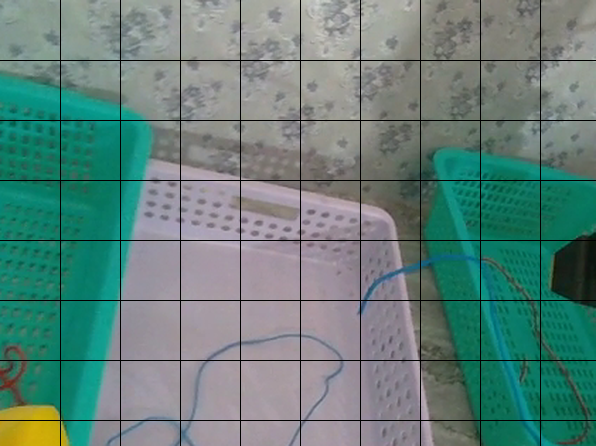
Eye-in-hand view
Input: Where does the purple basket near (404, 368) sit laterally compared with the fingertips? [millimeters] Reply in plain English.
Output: 54 mm right, approximately.
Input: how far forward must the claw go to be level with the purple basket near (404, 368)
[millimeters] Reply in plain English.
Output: I'd say 300 mm.
